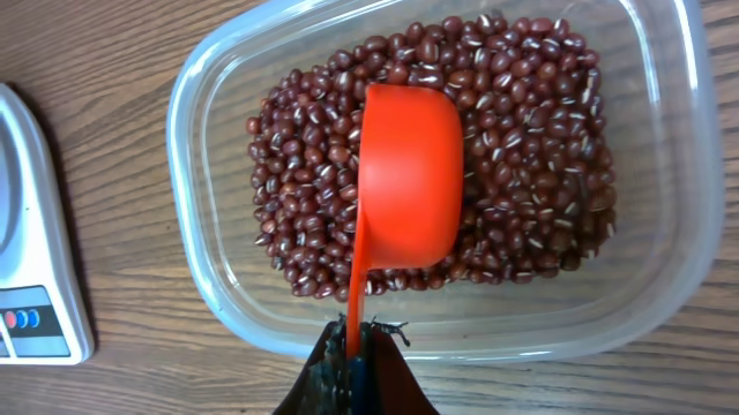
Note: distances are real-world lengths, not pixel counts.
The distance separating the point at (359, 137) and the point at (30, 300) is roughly 28.4cm.
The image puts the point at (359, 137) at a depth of 13.2cm.
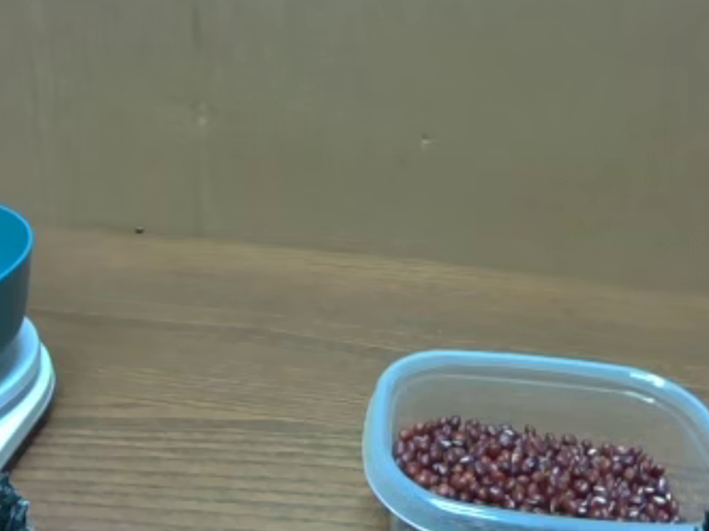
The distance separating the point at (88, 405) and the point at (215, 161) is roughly 27.0cm.
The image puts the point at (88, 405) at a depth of 41.0cm.
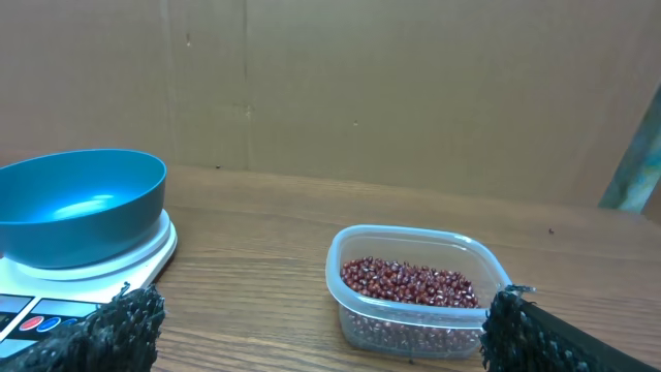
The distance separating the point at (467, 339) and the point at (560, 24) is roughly 48.4cm.
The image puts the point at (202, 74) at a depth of 57.4cm.
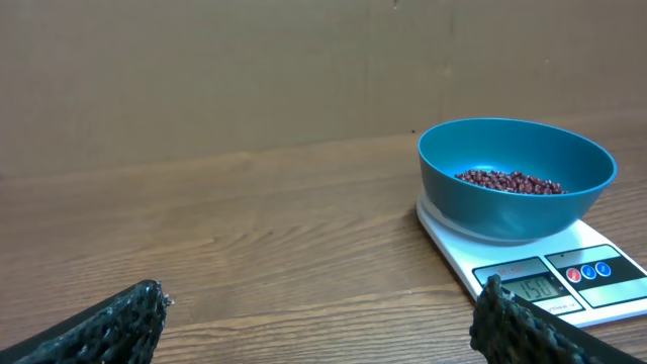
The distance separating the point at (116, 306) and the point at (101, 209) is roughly 47.9cm.
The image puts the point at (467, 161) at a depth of 40.4cm.
